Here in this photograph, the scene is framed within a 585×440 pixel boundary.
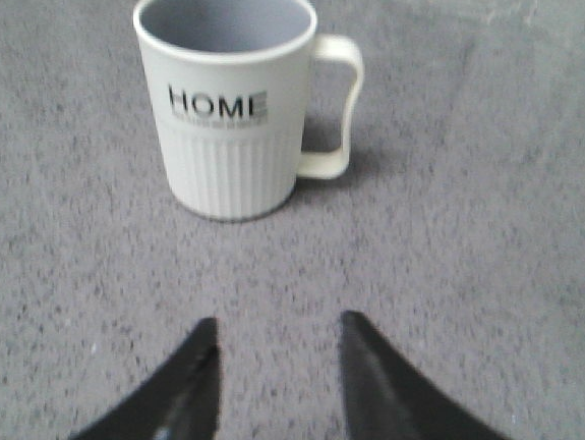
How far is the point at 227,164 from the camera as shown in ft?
0.799

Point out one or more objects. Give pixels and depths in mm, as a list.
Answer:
- cup [227,100]: 216 mm

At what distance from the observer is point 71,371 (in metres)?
0.210

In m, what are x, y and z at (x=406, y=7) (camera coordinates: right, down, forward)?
(0.108, -0.202, 0.481)

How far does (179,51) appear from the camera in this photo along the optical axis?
20.5cm

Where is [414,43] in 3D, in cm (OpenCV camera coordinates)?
(10.4, -15.1, 43.2)

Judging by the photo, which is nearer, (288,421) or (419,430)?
(419,430)

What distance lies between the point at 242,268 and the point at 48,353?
94 mm

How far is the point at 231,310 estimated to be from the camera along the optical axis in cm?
23.6

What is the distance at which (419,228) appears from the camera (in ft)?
0.919

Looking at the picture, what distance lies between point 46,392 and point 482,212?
239mm

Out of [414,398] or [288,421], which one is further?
[288,421]

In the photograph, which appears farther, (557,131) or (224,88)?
(557,131)

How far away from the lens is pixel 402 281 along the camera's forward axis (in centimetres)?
25.4

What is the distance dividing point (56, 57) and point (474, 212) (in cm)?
32.2

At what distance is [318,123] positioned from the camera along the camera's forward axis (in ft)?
1.124

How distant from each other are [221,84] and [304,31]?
0.056m

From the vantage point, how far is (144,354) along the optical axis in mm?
217
